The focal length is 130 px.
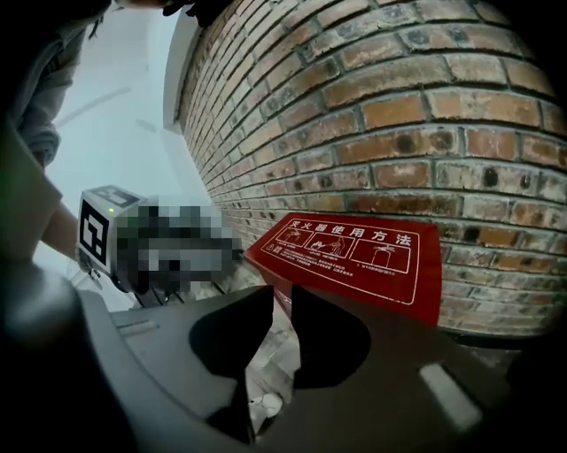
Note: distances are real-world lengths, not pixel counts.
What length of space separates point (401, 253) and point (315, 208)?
26.4 centimetres

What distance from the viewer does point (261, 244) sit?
318 millimetres

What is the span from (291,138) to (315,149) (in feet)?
0.251

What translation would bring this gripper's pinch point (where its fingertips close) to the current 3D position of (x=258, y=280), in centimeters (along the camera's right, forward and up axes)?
(-18.5, 83.3, -39.2)

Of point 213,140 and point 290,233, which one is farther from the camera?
point 213,140

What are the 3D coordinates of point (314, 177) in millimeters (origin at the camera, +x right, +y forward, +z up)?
(81, 335, 117)

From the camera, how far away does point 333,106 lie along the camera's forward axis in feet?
0.691

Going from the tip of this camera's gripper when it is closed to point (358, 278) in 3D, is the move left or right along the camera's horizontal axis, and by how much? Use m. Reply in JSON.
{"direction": "right", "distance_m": 0.104}

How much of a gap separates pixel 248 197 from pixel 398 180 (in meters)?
0.590

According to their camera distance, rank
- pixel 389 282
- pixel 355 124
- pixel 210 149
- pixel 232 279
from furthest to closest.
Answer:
pixel 232 279, pixel 210 149, pixel 355 124, pixel 389 282

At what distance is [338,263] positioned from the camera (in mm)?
187

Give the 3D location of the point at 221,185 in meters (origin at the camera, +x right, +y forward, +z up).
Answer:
(-0.415, 0.818, 0.241)

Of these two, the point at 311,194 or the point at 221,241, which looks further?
the point at 311,194

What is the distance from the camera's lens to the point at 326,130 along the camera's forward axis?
0.818 feet

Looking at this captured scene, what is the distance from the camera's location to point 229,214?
982 mm

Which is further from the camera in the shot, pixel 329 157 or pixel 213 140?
pixel 213 140

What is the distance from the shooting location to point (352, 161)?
0.251m

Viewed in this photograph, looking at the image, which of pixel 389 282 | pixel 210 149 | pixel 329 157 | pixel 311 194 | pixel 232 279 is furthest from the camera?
pixel 232 279

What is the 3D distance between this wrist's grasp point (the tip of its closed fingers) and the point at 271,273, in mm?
132

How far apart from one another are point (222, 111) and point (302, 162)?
43.8 centimetres

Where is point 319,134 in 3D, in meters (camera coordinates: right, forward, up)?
(0.080, 0.266, 0.197)

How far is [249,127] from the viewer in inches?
15.48

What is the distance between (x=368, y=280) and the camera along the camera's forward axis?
14.4cm

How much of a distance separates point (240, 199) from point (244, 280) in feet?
2.175

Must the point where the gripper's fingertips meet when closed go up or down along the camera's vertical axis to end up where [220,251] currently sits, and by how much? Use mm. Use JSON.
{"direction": "up", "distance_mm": 20}

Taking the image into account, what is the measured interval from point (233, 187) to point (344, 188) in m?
0.591

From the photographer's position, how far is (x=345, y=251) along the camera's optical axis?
0.655 feet
